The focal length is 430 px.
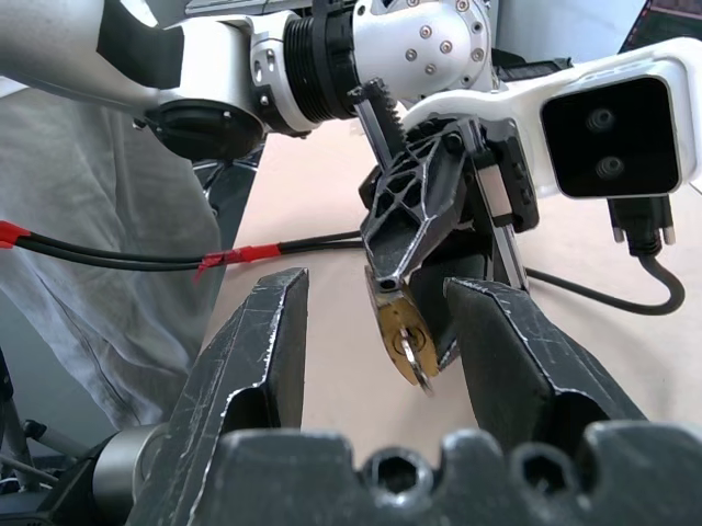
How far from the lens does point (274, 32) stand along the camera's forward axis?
0.750 feet

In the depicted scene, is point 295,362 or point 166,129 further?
point 166,129

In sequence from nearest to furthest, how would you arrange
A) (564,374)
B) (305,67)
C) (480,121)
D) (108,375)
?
1. (564,374)
2. (480,121)
3. (305,67)
4. (108,375)

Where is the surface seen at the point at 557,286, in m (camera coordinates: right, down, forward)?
(0.138, 0.019, 0.282)

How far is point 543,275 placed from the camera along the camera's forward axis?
28.5 cm

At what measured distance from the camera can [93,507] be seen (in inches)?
12.62

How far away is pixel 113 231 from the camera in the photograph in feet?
1.962

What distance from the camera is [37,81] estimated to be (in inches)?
8.45

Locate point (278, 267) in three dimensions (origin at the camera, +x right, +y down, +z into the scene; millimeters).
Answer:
(-53, 8, 335)

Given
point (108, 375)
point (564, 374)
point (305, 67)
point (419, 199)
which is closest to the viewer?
point (564, 374)

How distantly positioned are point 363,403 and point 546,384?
0.185m

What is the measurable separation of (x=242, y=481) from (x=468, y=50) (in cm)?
21.0

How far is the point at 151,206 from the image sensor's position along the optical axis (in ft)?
2.303

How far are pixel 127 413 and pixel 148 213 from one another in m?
0.378

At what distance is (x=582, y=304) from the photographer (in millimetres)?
267

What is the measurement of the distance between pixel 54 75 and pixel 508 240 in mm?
224

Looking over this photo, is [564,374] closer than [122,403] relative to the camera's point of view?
Yes

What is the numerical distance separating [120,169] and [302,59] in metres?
0.496

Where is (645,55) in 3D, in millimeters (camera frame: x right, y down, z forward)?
(95, -64, 137)

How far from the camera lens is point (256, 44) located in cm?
23.2

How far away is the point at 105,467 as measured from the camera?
1.082 feet

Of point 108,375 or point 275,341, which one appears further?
point 108,375

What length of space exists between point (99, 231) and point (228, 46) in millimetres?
432
